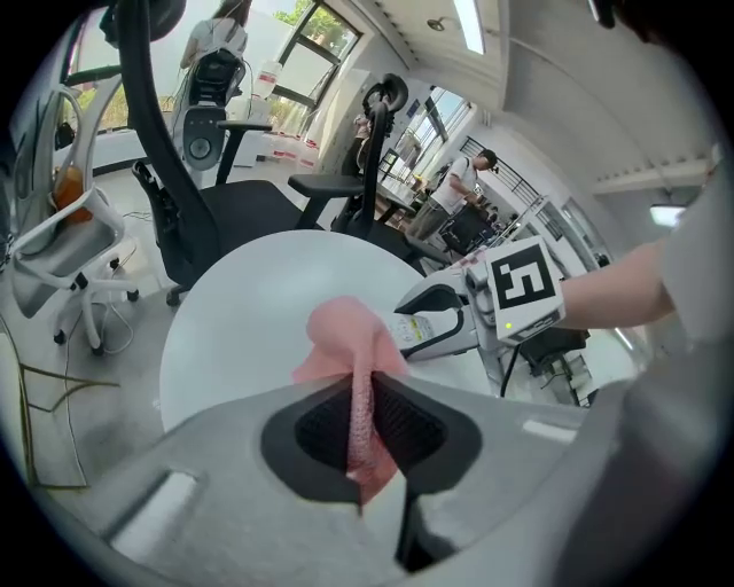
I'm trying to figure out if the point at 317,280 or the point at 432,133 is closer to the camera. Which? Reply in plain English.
Of the point at 317,280 and the point at 432,133, the one in front from the camera's view is the point at 317,280.
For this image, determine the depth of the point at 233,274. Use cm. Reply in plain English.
The estimated depth of the point at 233,274 from the camera is 17.2 cm.
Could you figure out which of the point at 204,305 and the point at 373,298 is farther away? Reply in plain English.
Of the point at 204,305 and the point at 373,298, the more distant from the viewpoint is the point at 373,298.
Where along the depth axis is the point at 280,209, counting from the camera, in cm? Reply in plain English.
The point at 280,209 is at a depth of 64.3 cm.
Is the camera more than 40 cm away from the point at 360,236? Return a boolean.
true
